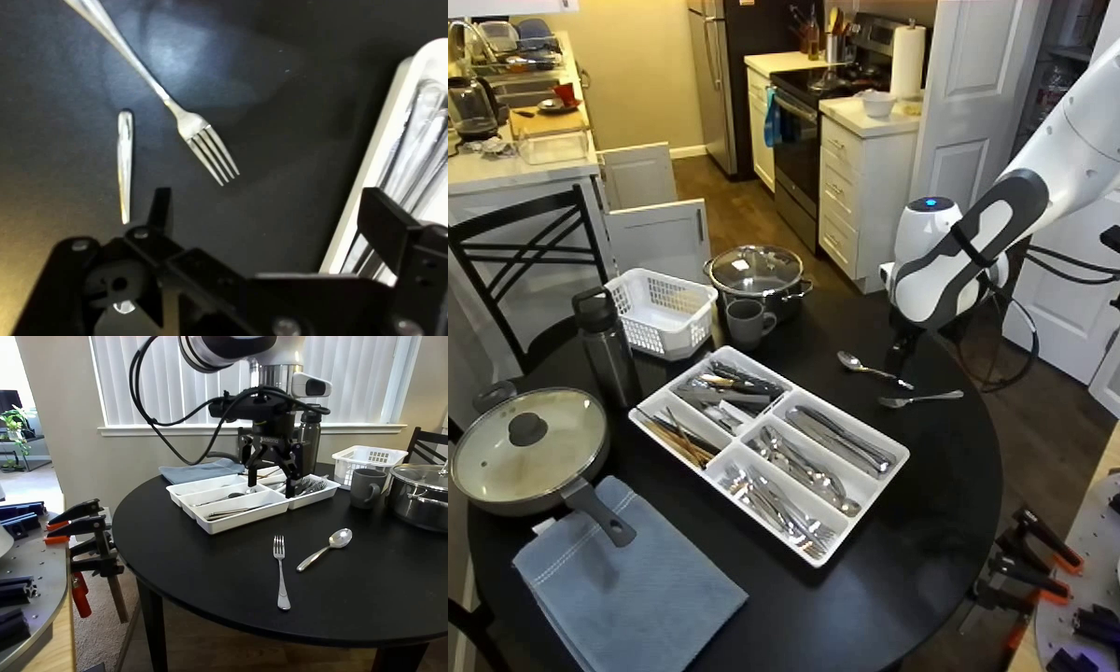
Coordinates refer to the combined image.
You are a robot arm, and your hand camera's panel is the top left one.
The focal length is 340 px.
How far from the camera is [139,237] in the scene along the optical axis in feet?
0.364

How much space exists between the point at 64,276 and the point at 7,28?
0.804ft

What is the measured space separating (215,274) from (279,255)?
0.259 metres

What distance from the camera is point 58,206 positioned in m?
0.307

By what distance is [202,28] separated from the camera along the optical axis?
0.261m

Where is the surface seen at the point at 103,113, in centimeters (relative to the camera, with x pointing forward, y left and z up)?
(28.0, 10.0, 4.5)

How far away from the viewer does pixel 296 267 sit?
340 millimetres

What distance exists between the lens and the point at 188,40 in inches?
10.39

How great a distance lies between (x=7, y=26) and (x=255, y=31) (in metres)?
0.189

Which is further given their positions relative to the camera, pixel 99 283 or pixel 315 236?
pixel 315 236

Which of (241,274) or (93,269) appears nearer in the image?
(93,269)

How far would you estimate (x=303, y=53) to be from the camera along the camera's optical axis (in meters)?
0.271

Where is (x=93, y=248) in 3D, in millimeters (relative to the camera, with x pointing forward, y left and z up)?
(104, 40, -25)

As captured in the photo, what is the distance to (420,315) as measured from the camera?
74 mm

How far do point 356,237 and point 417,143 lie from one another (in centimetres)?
9.5

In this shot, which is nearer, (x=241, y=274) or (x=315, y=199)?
(x=315, y=199)

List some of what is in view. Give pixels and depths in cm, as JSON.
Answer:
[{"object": "tabletop", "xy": [9, 164], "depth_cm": 29.2}]

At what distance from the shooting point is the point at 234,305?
0.076 m
